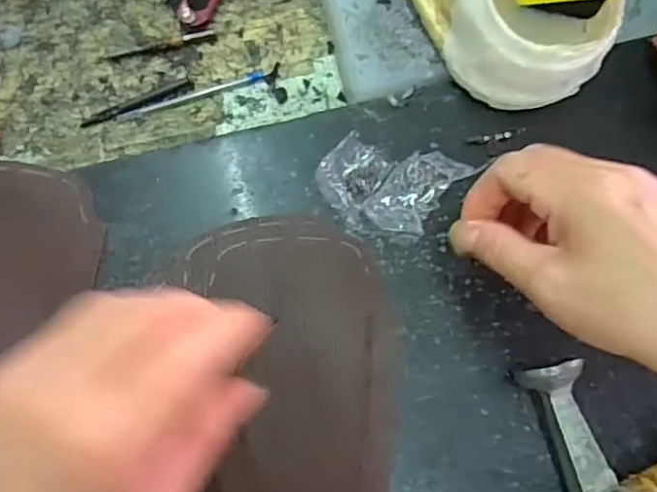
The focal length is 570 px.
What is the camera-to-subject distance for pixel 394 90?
355 mm

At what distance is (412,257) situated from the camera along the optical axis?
330mm

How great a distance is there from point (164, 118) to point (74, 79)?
6.7cm

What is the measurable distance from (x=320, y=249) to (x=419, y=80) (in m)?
0.124

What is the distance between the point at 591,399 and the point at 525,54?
18.4cm

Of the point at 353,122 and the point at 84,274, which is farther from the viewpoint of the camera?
the point at 353,122

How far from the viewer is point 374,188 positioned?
1.087 ft

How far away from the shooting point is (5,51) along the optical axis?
13.99 inches

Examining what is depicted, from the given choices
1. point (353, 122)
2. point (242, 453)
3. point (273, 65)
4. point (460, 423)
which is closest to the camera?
point (242, 453)

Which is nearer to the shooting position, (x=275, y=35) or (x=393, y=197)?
(x=393, y=197)

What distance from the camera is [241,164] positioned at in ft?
1.082

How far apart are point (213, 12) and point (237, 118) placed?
0.077 m

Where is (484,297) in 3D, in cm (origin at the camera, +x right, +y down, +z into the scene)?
(8.1, 2.9, 33.2)

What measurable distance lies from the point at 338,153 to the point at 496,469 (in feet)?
0.610

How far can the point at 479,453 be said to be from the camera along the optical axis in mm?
310

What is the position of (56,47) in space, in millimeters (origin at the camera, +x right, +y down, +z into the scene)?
(-182, -133, 360)

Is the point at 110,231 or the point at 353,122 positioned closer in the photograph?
the point at 110,231

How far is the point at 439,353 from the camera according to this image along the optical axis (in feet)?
1.049

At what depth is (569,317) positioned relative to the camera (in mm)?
253

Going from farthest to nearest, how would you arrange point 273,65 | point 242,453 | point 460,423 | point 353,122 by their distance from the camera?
point 273,65 → point 353,122 → point 460,423 → point 242,453

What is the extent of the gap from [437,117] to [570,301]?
0.148 metres

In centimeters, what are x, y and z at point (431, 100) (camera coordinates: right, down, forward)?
(5.7, -8.5, 35.8)

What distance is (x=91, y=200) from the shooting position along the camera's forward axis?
309 mm
